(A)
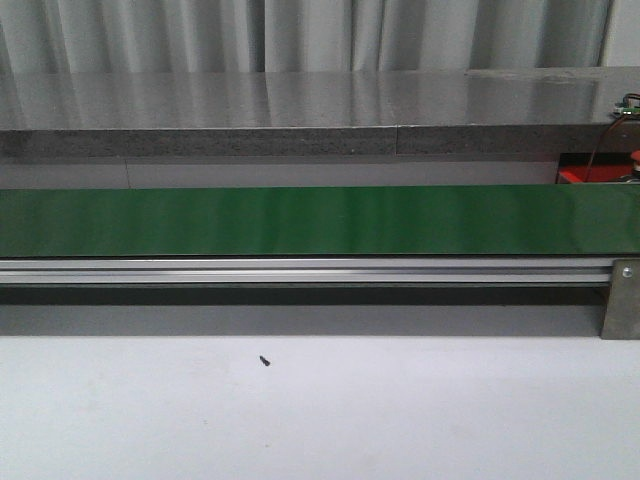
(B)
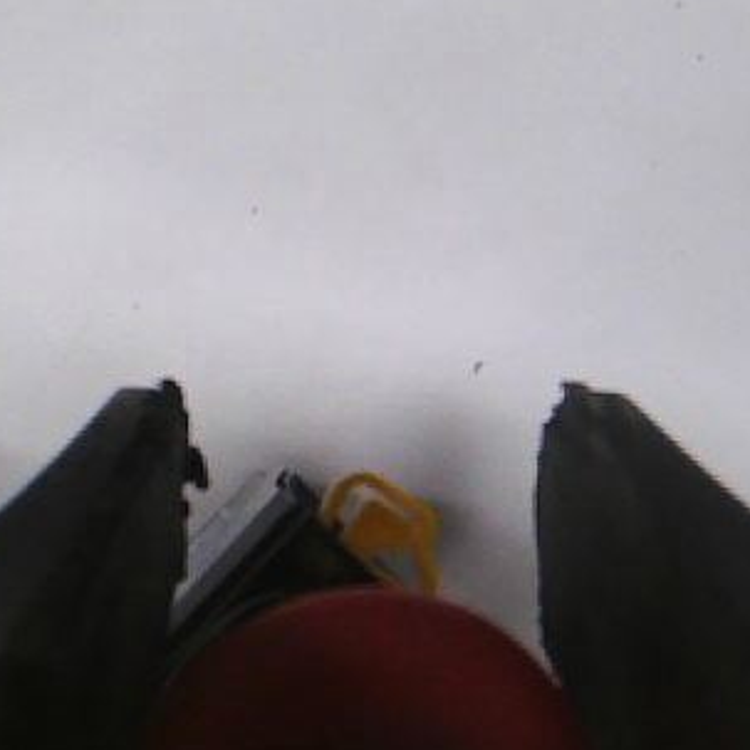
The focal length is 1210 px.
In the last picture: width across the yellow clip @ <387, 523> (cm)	1
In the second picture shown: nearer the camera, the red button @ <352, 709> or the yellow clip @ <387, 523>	red button
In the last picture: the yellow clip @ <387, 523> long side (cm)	2
